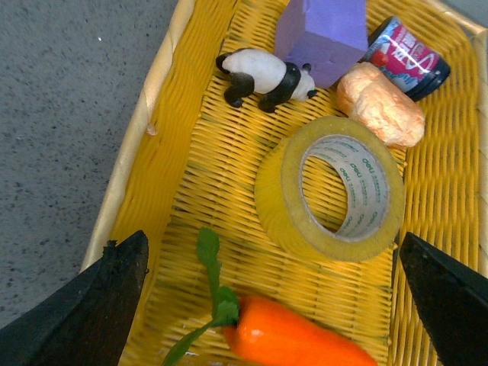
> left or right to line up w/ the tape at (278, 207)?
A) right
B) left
A
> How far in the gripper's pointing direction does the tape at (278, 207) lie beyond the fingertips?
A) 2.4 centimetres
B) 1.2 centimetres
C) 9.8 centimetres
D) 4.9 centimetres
C
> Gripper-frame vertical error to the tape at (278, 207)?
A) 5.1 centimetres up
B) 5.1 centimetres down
B
